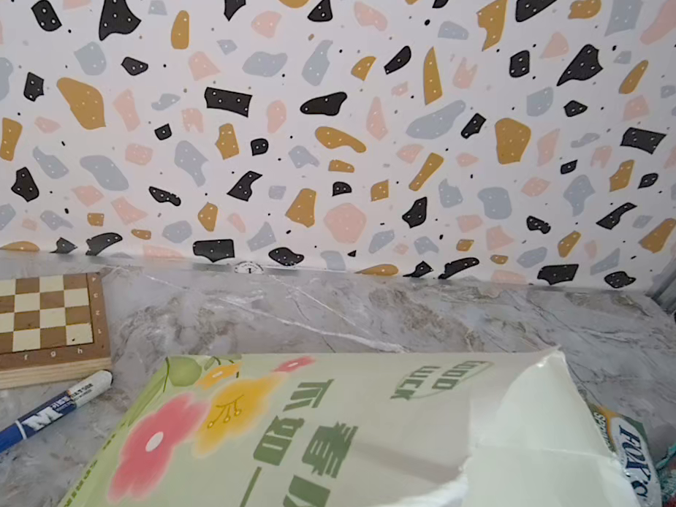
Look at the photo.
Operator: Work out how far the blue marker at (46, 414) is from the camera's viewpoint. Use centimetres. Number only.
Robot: 38.3
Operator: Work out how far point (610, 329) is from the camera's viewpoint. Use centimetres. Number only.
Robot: 75.6
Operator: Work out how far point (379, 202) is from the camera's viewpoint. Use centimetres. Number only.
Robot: 66.9
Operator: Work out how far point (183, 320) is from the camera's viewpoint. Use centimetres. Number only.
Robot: 53.7
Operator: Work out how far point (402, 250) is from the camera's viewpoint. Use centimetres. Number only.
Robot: 72.6
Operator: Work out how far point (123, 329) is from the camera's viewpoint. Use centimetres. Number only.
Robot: 50.0
